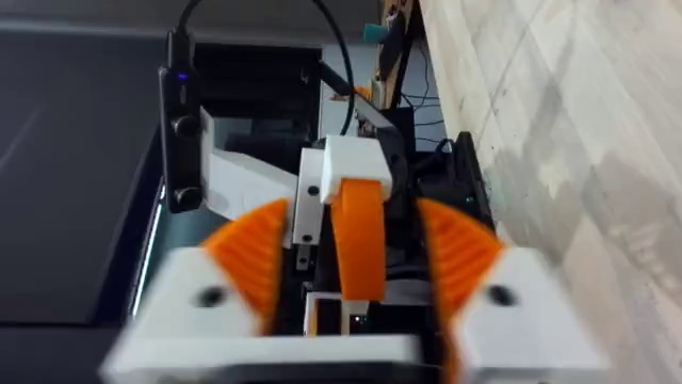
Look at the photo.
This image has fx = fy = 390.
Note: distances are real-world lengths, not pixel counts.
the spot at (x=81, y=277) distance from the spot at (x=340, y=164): 2.41 m
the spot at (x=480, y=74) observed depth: 0.47 m
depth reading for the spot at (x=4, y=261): 2.09 m
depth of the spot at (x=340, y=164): 0.20 m
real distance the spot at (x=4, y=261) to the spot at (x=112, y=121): 1.03 m
